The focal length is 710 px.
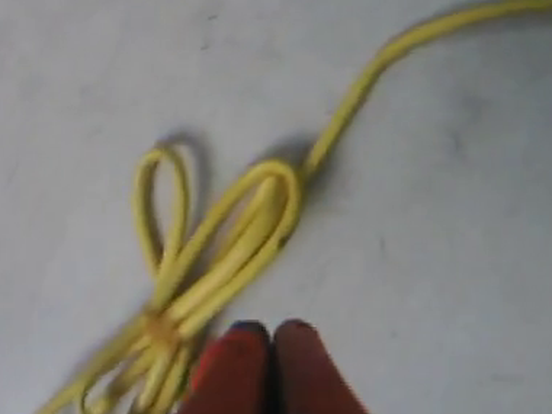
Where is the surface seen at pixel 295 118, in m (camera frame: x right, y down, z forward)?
(0.006, -0.028, 0.226)

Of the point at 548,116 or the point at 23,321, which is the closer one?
the point at 548,116

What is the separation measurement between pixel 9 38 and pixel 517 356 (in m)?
0.193

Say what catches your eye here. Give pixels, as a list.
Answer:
- cable (228, 244)

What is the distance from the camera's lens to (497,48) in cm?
21.6

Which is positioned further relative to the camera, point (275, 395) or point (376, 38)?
point (376, 38)

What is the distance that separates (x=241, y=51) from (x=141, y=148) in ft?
0.150

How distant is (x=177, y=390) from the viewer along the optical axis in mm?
217

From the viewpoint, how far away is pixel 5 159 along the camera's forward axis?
9.50 inches

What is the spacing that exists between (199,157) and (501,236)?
0.097 meters

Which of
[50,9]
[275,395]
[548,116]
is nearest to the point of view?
[275,395]

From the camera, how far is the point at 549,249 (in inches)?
8.48

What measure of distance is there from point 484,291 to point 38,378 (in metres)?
0.147

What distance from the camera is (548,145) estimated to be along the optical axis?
214 millimetres

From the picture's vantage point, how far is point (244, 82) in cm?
22.8

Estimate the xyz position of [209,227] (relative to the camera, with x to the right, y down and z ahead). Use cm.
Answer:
(-2.0, 0.6, 22.0)

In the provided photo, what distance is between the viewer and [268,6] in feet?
0.743

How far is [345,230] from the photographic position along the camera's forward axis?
225mm
